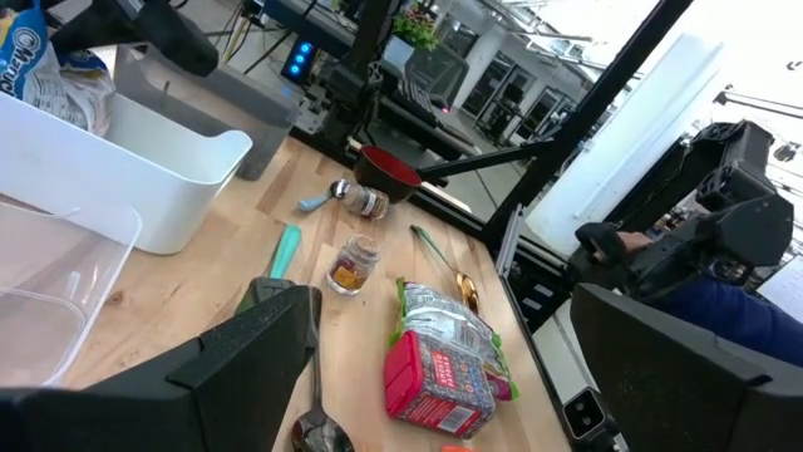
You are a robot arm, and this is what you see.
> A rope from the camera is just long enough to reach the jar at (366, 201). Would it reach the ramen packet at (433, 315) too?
yes
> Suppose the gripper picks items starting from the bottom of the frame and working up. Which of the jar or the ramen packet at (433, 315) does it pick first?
the ramen packet
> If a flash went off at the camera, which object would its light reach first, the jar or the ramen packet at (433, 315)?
the ramen packet
